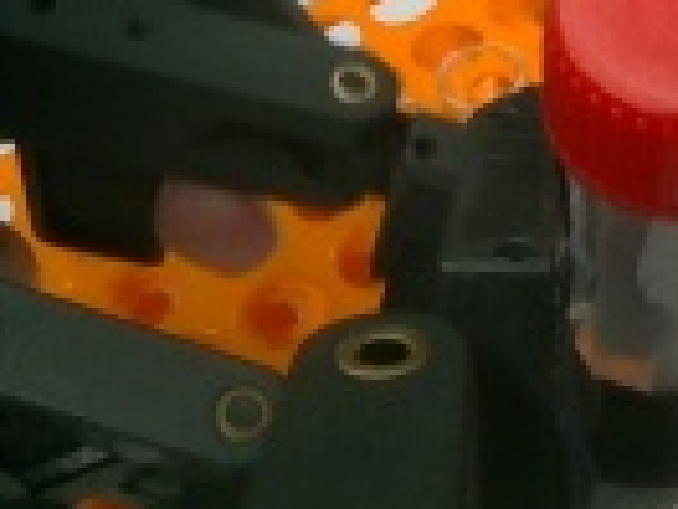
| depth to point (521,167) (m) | 0.09 |
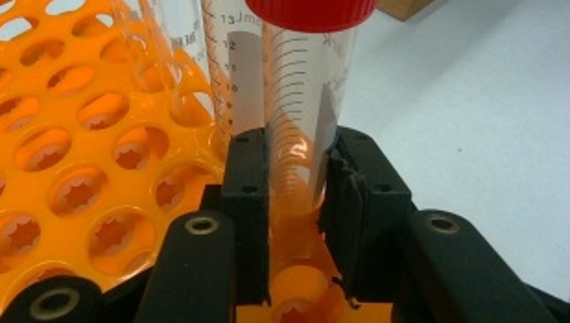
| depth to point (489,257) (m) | 0.07 |
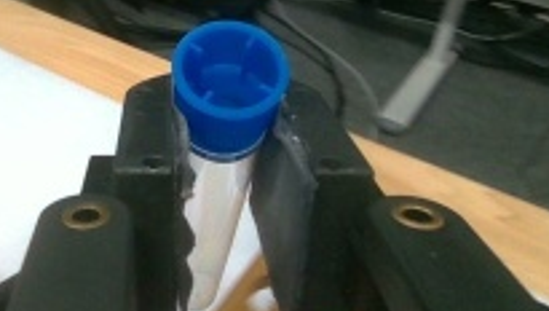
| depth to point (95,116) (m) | 0.41 |
